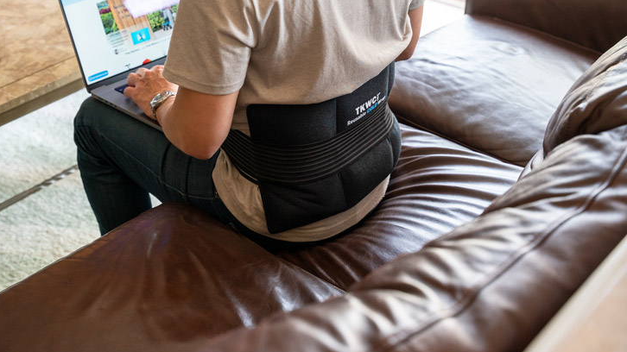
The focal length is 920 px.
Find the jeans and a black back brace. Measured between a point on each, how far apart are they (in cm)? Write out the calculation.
Jeans: at (142, 172), depth ~ 190.6 cm
Black back brace: at (317, 153), depth ~ 162.5 cm
Gap across the image ~ 35.3 cm
Depth gap = 190.6 - 162.5 = 28.1 cm
Distance = sqrt(gap across the image**2 + depth gap**2) = sqrt(35.3**2 + 28.1**2) = 45.1 cm
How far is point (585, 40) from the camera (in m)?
2.37
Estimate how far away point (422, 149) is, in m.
2.02
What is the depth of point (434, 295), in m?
1.17
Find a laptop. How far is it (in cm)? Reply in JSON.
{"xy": [123, 13], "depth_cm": 198.3}
